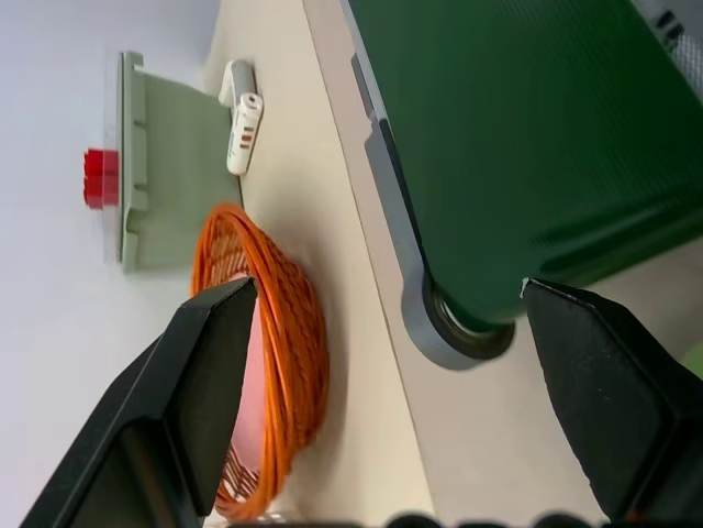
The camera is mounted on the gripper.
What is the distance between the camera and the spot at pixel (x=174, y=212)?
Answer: 48.6 centimeters
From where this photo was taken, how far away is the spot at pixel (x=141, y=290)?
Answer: 56.7 centimeters
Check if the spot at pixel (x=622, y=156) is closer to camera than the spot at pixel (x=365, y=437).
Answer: yes
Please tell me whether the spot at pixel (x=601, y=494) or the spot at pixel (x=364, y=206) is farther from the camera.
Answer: the spot at pixel (x=364, y=206)
